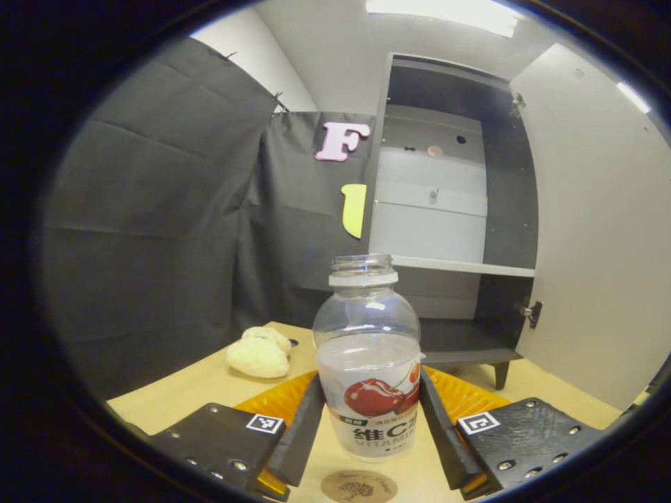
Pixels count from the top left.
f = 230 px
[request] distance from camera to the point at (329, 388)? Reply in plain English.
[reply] The depth is 9.8 centimeters.
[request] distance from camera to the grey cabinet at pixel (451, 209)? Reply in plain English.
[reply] The depth is 43.2 centimeters.
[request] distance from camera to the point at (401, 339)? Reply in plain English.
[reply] The depth is 9.6 centimeters.
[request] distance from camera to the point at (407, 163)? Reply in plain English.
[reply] The depth is 44.8 centimeters.
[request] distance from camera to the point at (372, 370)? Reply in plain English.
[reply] The depth is 8.8 centimeters.
